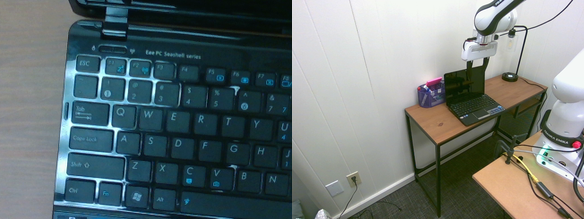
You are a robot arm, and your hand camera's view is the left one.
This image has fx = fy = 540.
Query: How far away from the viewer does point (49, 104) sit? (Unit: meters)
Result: About 0.328m
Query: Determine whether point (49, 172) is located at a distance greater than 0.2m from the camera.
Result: Yep
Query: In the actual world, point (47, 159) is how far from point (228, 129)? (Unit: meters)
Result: About 0.110m
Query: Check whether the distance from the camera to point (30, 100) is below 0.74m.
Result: Yep
